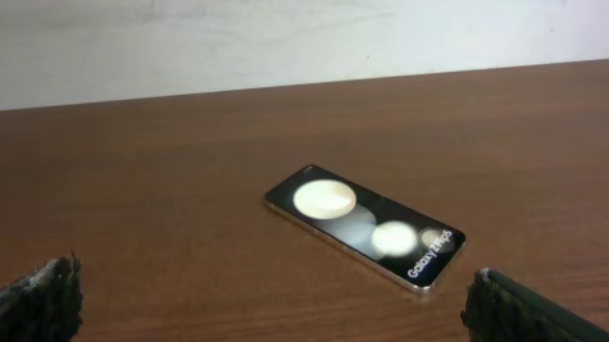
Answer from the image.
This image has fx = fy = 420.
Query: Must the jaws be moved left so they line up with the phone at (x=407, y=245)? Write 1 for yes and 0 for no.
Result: 0
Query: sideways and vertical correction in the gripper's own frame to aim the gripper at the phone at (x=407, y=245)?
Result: The gripper should go 0.098 meters to the right and 0.143 meters down.
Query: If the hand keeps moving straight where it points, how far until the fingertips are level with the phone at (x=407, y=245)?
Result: Roughly 0.185 meters ahead of the tips.
